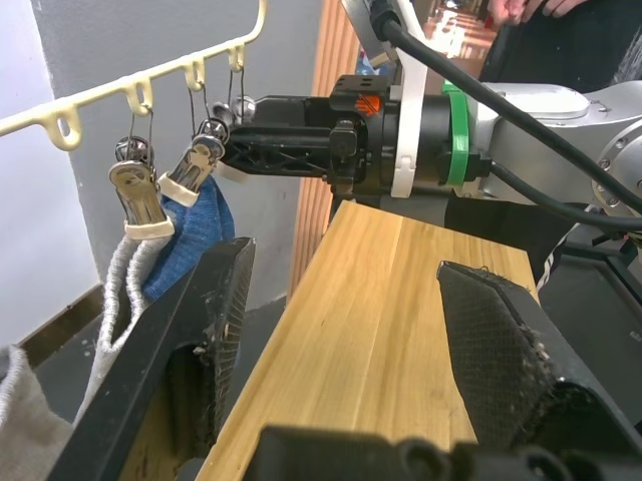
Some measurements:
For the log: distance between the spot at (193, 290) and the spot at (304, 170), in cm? 13.5 cm
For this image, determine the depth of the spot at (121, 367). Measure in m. 0.059 m
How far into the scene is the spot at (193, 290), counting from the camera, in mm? 71 mm
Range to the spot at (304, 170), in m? 0.197 m
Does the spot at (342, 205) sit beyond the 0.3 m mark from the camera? Yes
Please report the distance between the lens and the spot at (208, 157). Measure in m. 0.172 m
